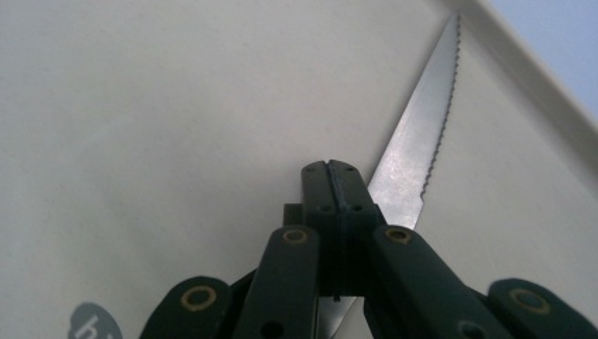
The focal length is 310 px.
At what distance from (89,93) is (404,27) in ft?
0.42

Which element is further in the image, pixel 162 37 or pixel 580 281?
pixel 162 37

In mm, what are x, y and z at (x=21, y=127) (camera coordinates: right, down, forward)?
(-111, -17, 122)

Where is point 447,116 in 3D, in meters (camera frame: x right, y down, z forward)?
(0.055, -0.019, 0.113)

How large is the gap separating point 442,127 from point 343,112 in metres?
0.04

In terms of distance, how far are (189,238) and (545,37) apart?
155 mm

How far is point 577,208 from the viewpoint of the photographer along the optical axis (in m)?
0.11

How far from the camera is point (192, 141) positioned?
0.12 m

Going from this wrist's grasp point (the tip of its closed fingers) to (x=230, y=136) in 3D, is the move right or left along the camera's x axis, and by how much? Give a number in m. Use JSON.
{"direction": "left", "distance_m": 0.035}

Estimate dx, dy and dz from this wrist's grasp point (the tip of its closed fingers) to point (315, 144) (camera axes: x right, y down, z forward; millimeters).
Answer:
(-3, -16, 2)

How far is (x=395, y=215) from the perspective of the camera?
0.11 metres

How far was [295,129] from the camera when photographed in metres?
0.12

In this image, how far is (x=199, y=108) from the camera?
0.12 m

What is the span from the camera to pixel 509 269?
0.10m

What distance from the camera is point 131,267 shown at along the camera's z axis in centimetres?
11.2

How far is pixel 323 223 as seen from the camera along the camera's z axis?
7.6 centimetres

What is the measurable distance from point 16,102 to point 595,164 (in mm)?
219

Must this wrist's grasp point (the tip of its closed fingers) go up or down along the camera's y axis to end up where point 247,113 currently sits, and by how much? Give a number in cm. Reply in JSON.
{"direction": "up", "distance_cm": 2.8}

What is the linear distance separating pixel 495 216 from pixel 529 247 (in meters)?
0.01

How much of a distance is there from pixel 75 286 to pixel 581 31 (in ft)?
0.70

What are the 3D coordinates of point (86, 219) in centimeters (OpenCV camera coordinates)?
(-8.1, 1.9, 11.6)

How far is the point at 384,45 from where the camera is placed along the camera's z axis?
11.8 cm

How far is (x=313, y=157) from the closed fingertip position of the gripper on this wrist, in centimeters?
1.1
